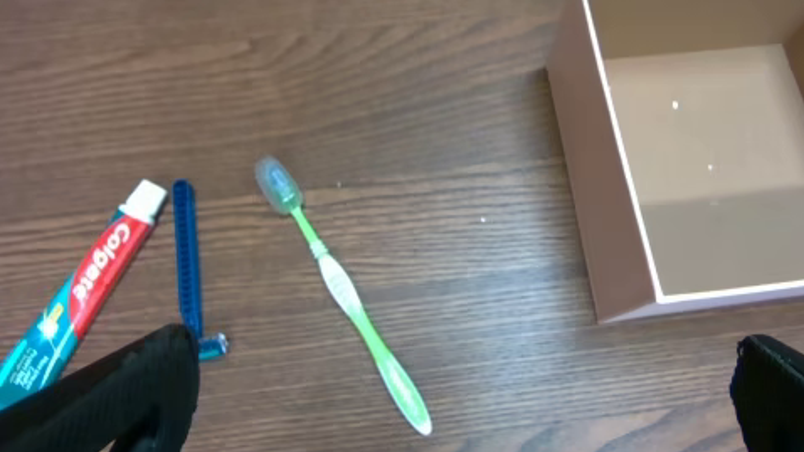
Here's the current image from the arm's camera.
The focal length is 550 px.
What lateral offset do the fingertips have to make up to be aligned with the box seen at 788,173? Right: 21.9 cm.
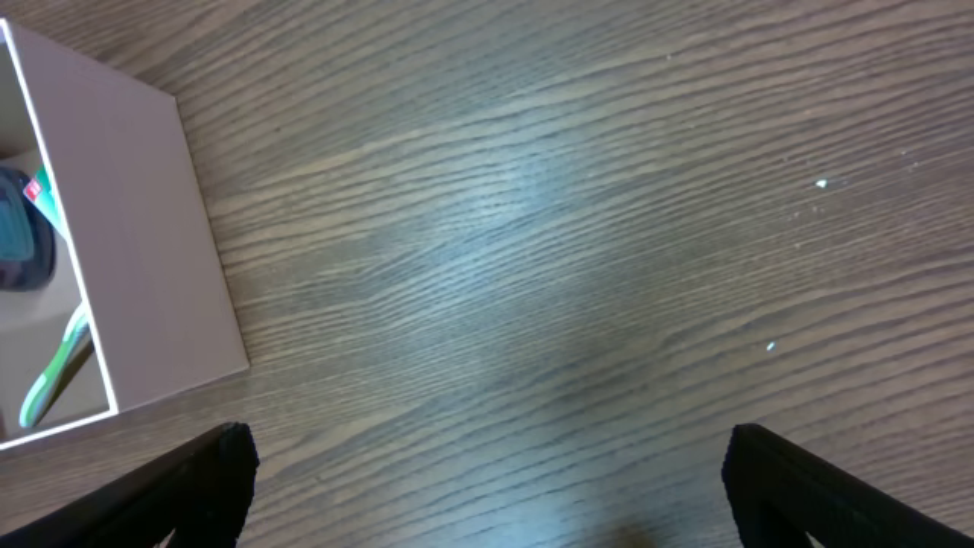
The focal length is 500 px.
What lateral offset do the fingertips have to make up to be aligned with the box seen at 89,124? Left: 20.0 cm.
